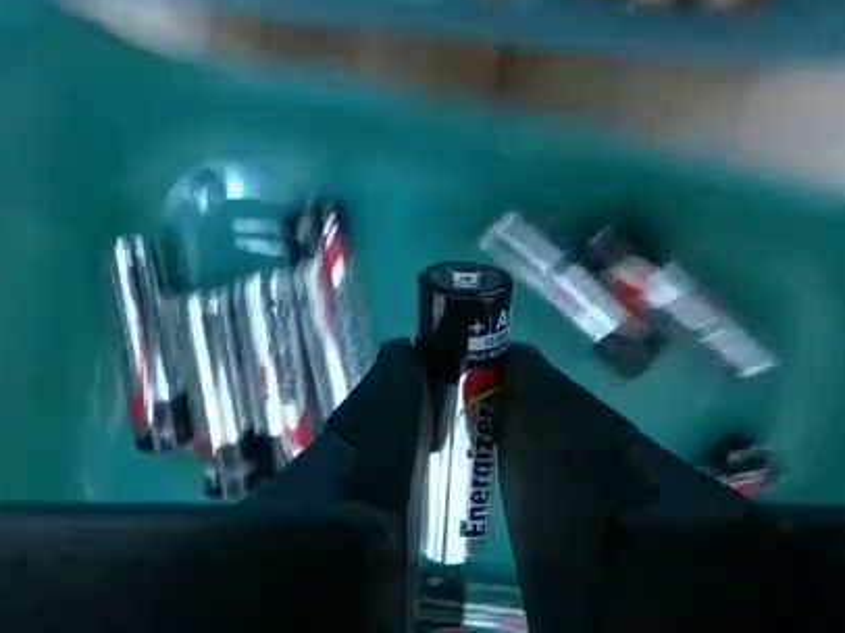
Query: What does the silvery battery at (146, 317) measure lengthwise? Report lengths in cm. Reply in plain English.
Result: Physically, the silvery battery at (146, 317) is about 5 centimeters in length.
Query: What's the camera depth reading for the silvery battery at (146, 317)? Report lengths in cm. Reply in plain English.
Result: Relative to the camera, the silvery battery at (146, 317) sits at a depth of 15 centimeters.
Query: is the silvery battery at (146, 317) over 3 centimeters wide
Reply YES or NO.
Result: NO
